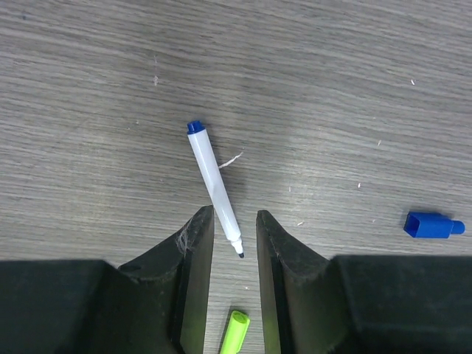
1. Measuring sideways from the blue cap at (422, 225), which edge of the frame, right or left, could a ruler reach in the shortest distance?
right
2. Suppose the blue cap at (422, 225) gets nudged to the left in the picture; would it end up more centred?
yes
